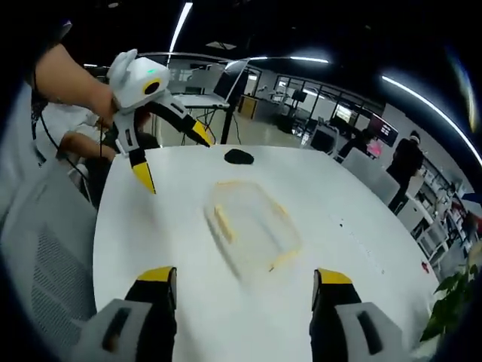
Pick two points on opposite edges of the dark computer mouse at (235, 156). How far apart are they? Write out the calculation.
True span ≈ 9.9 cm
Edge pixels: (224, 156), (252, 156)
Span in the image = 252 − 224 = 28 px
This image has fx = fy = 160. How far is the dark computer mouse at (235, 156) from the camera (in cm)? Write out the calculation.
Distance = focal length × true span / span in the image = 160 × 9.9 / 28 = 56.6 cm
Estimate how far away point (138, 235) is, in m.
0.237
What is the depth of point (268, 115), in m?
4.660
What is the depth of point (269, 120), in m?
4.769
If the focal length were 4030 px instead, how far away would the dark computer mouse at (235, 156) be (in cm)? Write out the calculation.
Distance = focal length × true span / span in the image = 4030 × 9.9 / 28 = 1424.9 cm
